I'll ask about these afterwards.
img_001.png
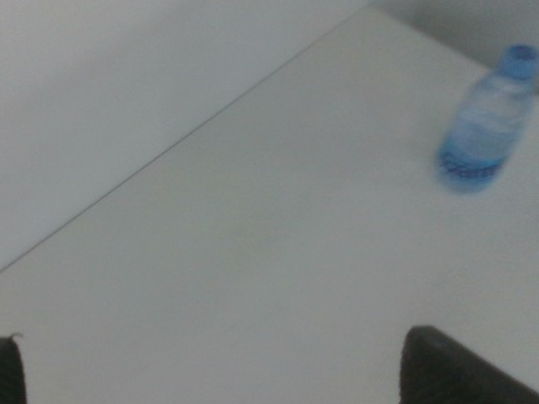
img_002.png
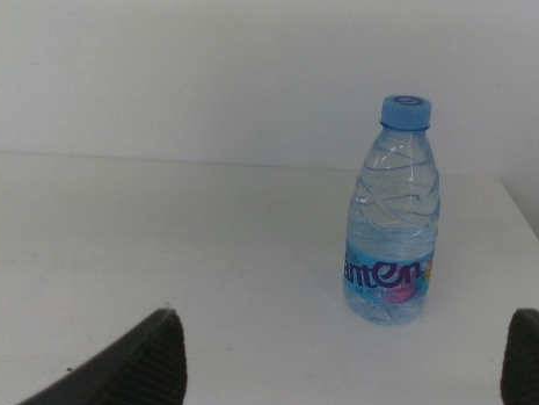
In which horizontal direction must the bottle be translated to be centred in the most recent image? left
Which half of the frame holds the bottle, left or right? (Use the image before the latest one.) right
